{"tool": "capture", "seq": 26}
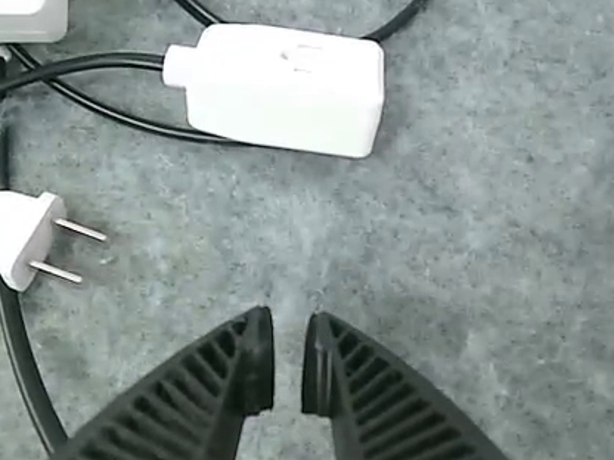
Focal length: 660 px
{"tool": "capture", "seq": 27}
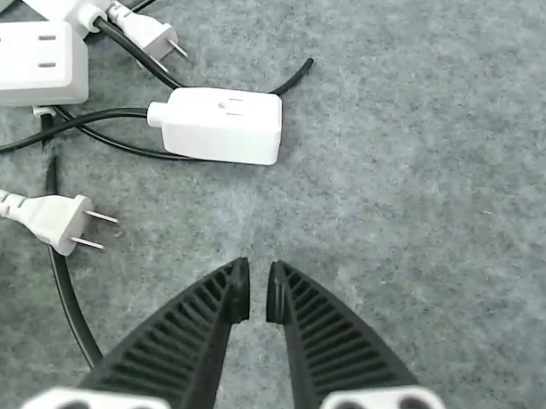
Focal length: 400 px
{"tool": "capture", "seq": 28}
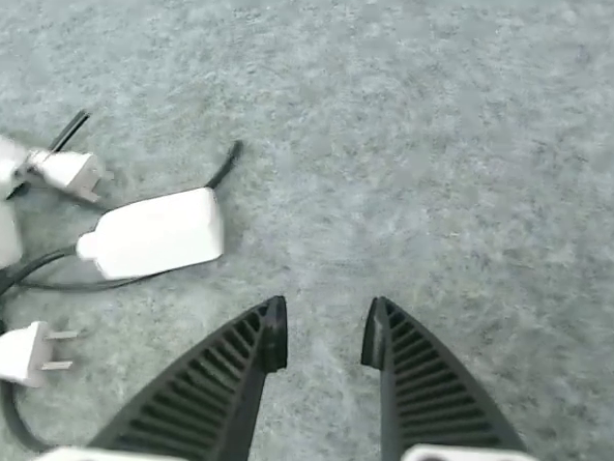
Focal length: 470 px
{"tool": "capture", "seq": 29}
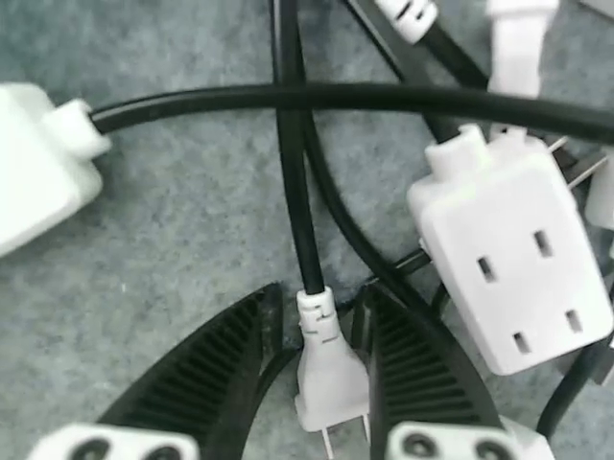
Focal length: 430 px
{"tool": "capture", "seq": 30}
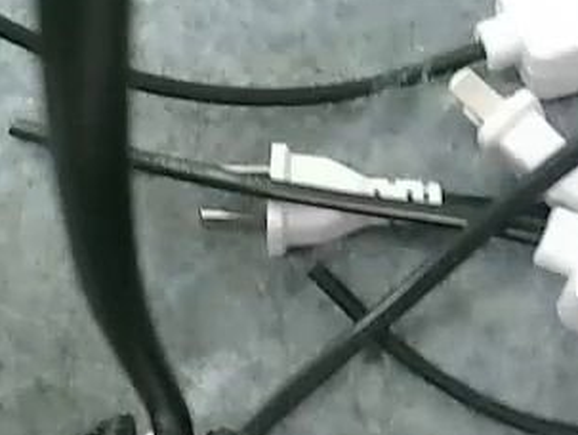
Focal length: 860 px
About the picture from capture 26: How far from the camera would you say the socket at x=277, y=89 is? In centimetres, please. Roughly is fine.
17 centimeters.
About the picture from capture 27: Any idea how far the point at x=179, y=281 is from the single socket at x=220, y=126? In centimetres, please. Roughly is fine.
7 centimeters.
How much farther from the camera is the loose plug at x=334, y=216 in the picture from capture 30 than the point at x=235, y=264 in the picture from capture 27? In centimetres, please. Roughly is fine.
7 centimeters.
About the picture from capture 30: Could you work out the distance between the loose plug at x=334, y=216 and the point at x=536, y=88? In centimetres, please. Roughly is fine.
6 centimeters.
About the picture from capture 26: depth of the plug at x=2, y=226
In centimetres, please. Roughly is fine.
17 centimeters.
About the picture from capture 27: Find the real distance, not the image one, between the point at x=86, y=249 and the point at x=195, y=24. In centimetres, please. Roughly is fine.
13 centimeters.
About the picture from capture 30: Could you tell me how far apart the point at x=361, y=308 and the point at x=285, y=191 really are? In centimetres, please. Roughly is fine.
3 centimeters.
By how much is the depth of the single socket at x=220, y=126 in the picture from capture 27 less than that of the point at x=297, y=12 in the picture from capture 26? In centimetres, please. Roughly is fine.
4 centimeters.
